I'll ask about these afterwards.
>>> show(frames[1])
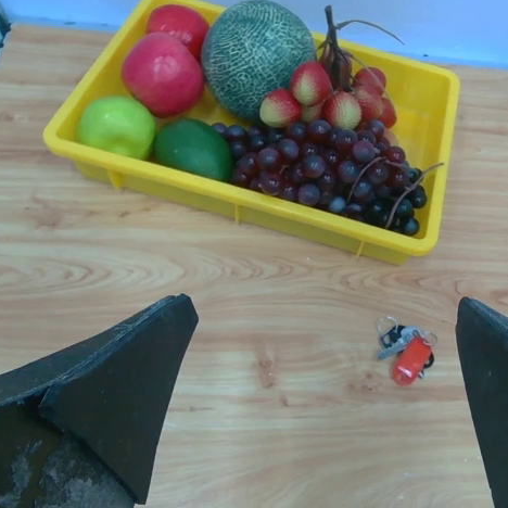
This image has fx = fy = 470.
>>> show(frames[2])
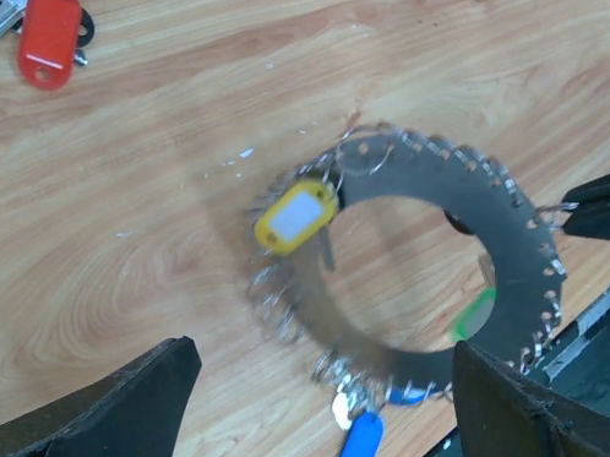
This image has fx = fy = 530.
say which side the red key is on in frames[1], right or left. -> right
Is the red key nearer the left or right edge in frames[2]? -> left
